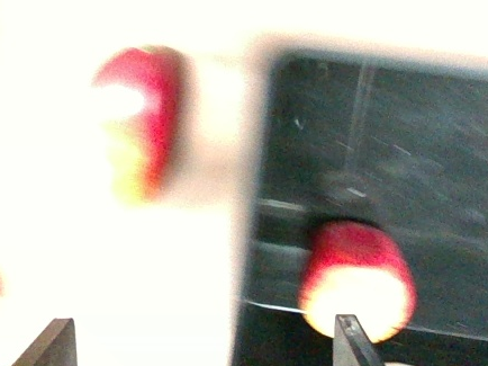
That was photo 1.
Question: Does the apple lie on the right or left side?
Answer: Left.

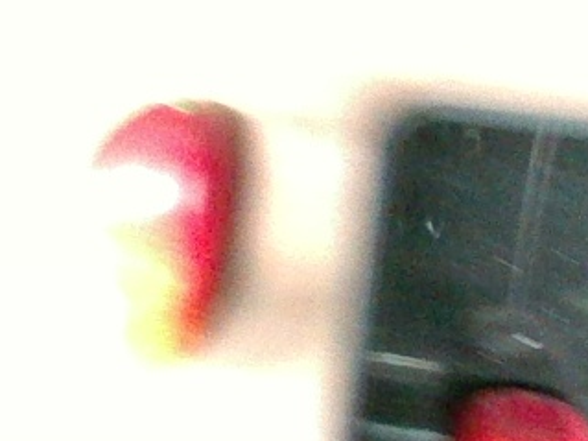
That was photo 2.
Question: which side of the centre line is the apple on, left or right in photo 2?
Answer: Left.

